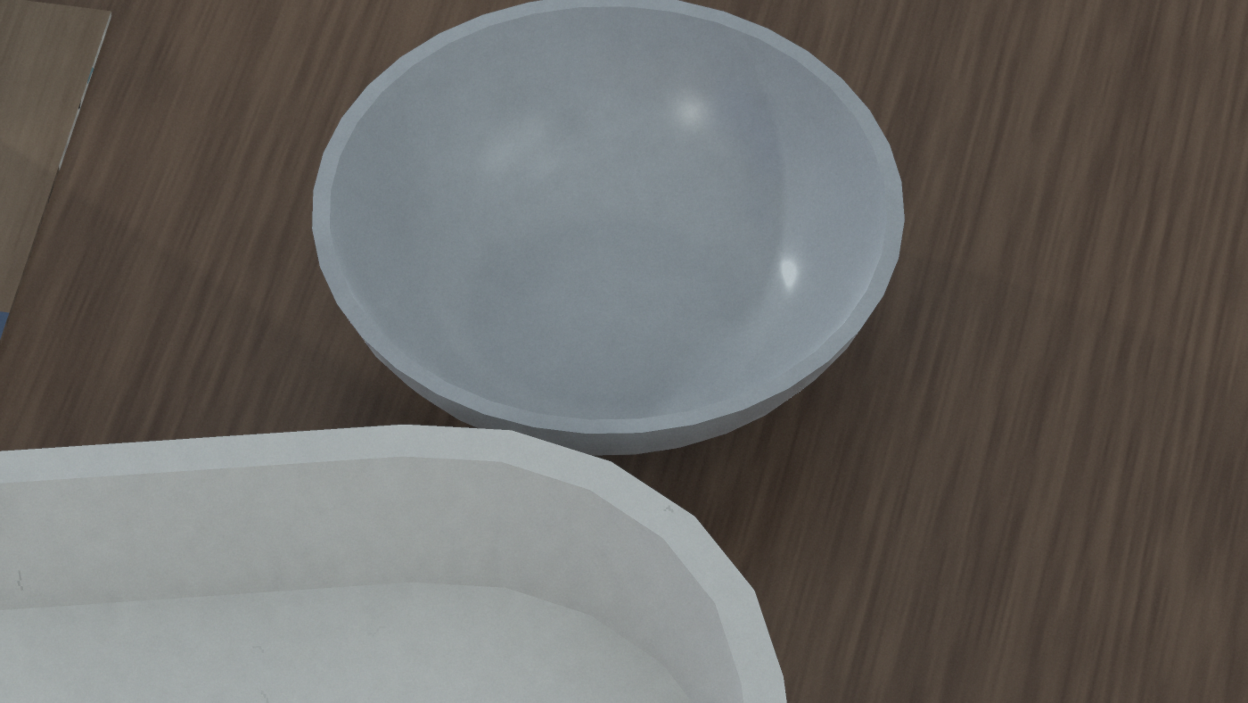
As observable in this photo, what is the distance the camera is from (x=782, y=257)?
0.826 meters

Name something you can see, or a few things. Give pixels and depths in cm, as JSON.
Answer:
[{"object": "bowl", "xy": [608, 221], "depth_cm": 83.6}]

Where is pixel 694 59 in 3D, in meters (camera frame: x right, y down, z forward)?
(0.013, -0.052, 0.836)

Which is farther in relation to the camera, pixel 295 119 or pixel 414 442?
pixel 295 119

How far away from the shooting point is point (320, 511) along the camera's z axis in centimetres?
76.7

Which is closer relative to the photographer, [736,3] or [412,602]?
[412,602]

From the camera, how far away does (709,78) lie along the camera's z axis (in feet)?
2.744

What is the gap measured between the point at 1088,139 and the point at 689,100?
0.247 ft

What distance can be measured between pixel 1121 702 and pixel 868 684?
0.137 ft

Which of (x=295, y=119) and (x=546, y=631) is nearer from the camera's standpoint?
(x=546, y=631)

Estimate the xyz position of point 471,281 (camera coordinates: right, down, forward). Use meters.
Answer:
(-0.027, -0.012, 0.827)

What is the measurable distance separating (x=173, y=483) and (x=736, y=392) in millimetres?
105

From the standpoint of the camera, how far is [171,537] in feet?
2.522

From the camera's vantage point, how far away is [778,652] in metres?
0.779

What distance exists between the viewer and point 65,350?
82.2 centimetres

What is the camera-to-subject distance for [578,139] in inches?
33.11

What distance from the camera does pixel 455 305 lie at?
32.40 inches
